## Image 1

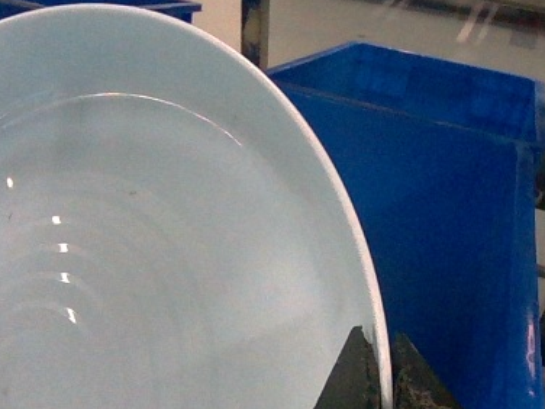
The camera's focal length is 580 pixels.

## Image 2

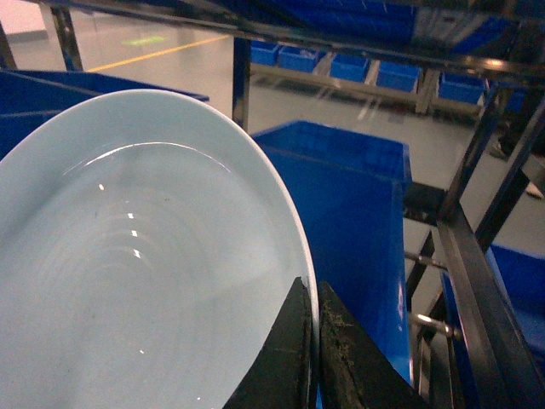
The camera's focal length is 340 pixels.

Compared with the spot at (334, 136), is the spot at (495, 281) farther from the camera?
Nope
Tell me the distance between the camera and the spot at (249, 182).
4.7 in
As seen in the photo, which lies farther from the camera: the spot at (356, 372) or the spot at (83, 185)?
The spot at (83, 185)
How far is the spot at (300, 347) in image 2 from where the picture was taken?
2.8 in
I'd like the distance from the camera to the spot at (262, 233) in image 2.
4.6 in
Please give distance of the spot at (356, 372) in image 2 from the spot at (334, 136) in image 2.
39.2 in
